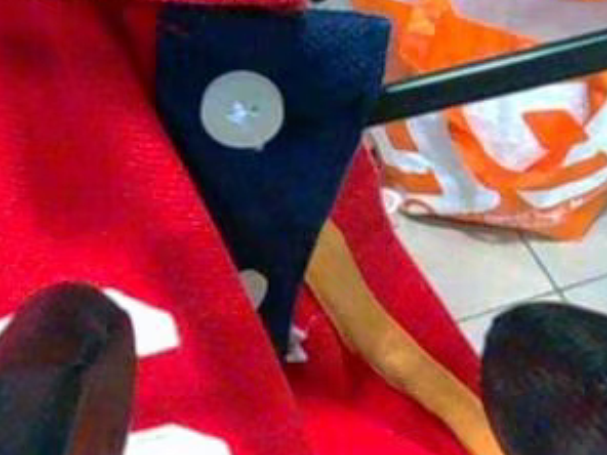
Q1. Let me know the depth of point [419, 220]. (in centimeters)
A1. Roughly 110.2 centimeters.

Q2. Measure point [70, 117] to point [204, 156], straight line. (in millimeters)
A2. ~26 millimeters

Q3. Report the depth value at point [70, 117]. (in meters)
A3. Around 0.154 meters.

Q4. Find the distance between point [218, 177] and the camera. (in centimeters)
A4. The depth is 16.5 centimeters.

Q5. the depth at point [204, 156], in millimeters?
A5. Looks like 162 millimeters.

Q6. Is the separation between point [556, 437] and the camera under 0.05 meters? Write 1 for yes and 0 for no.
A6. 0

